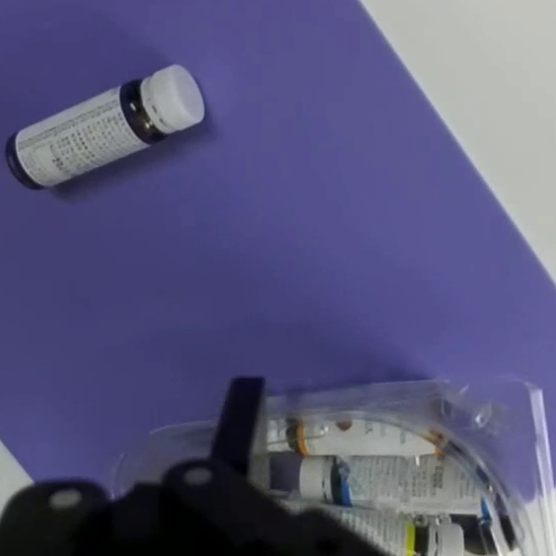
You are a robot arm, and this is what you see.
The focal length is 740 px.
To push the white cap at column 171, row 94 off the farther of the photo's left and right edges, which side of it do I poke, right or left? Left
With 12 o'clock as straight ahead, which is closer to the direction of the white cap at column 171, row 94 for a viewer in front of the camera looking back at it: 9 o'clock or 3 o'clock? 3 o'clock
